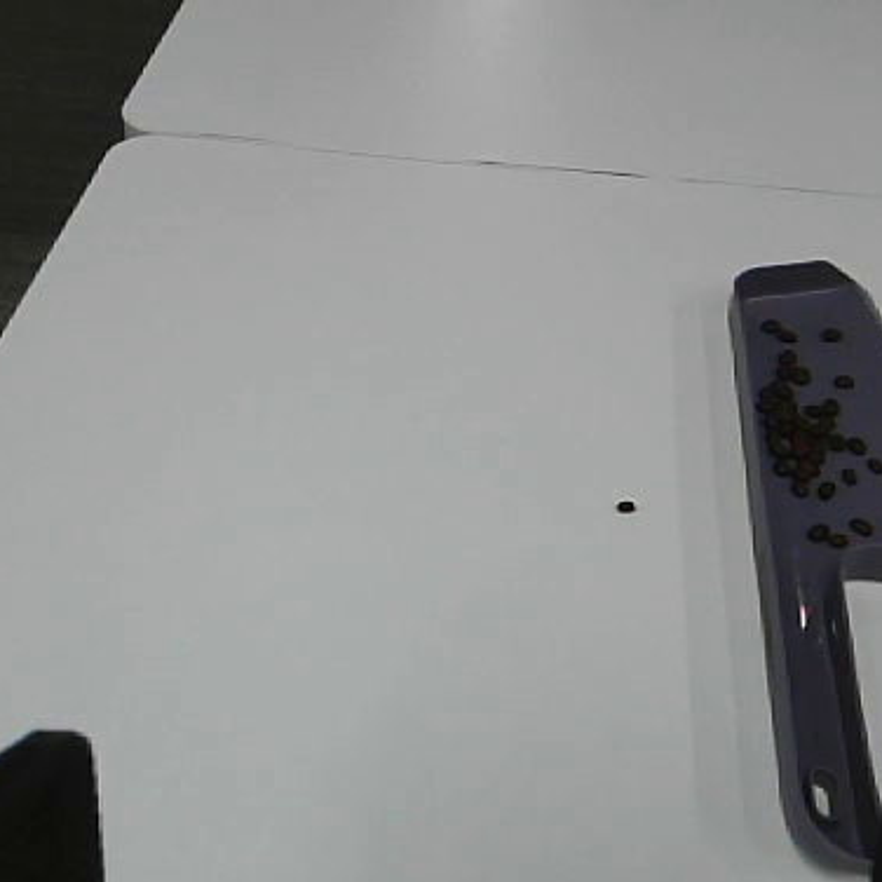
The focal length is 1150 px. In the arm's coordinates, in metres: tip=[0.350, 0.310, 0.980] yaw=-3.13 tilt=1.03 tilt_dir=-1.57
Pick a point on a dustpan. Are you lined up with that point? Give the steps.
Dustpan: pixel (833, 482)
Spot straight below the gripper: below the picture
Error right in the picture ≈ 0.167 m
Error up in the picture ≈ 0.284 m
Picture right, in the arm's axes = (cos(yaw), sin(yaw)) = (cos(-3.13), sin(-3.13)) = (-1.000, -0.012)
Picture up, in the arm's axes = (-sin(yaw), cos(yaw)) = (0.012, -1.000)
Move = error right × picture right + error up × picture up = 0.167 × (-1.000, -0.012) + 0.284 × (0.012, -1.000) = (-0.164, -0.286) m
Goal = tip + move = (0.350, 0.310) + (-0.164, -0.286) = (0.186, 0.024) m
Distance to move = √((-0.164)² + (-0.286)²) = 0.330 m
Lined up (within 0.02 m)? 0.330 ≥ 0.02, so no
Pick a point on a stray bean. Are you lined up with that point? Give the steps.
Stray bean: pixel (622, 503)
Spot straight below the gripper: below the picture
Error right in the picture ≈ 0.070 m
Error up in the picture ≈ 0.264 m
Picture right, in the arm's axes = (cos(yaw), sin(yaw)) = (cos(-3.13), sin(-3.13)) = (-1.000, -0.012)
Picture up, in the arm's axes = (-sin(yaw), cos(yaw)) = (0.012, -1.000)
Move = error right × picture right + error up × picture up = 0.070 × (-1.000, -0.012) + 0.264 × (0.012, -1.000) = (-0.067, -0.265) m
Goal = tip + move = (0.350, 0.310) + (-0.067, -0.265) = (0.283, 0.045) m
Distance to move = √((-0.067)² + (-0.265)²) = 0.273 m
Lined up (within 0.02 m)? 0.273 ≥ 0.02, so no
